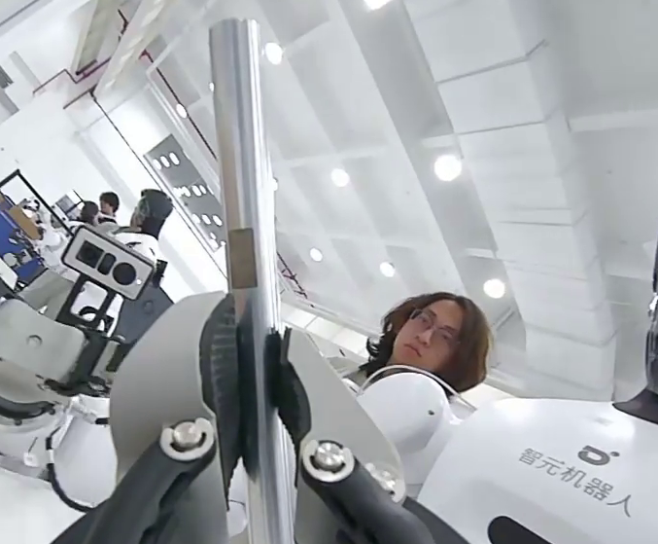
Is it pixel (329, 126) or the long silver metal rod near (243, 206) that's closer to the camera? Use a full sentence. In this photo, of pixel (329, 126) and the long silver metal rod near (243, 206), the one closer to the camera is the long silver metal rod near (243, 206).
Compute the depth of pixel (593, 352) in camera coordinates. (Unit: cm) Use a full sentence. In this image, the depth of pixel (593, 352) is roughly 539.3 cm.
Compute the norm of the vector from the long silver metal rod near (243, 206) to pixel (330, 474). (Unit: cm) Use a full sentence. The estimated distance from pixel (330, 474) to the long silver metal rod near (243, 206) is 6.8 cm.
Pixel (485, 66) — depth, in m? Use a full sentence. Seen from the camera, pixel (485, 66) lies at a depth of 4.228 m.
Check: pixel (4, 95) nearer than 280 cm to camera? no
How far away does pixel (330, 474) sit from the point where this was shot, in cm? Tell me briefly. The camera is separated from pixel (330, 474) by 8.3 cm.
